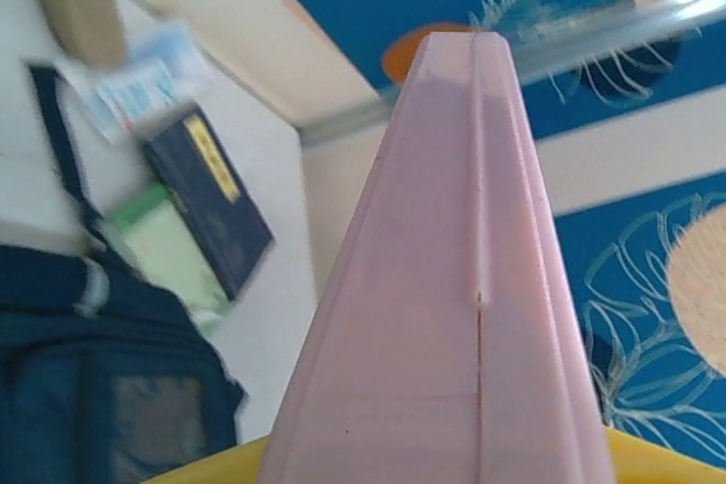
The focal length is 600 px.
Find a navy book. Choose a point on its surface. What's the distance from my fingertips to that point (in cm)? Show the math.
Where the fingertips would meet: at (439, 442), depth ~ 9.3 cm
Navy book: at (189, 162), depth ~ 59.7 cm
Ahead = object depth - fingertip depth = 59.7 - 9.3 = 50.4 cm
Right of the fingertips ~ -24.2 cm
Down from the fingertips ~ -9.3 cm
Distance = sqrt(ahead**2 + right**2 + down**2) = sqrt(50.4**2 + (-24.2)**2 + (-9.3)**2) = 56.7 cm
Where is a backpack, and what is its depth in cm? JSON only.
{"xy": [84, 387], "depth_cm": 36.1}
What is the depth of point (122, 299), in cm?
42.1
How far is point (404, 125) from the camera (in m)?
0.118
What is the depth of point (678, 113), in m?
0.795
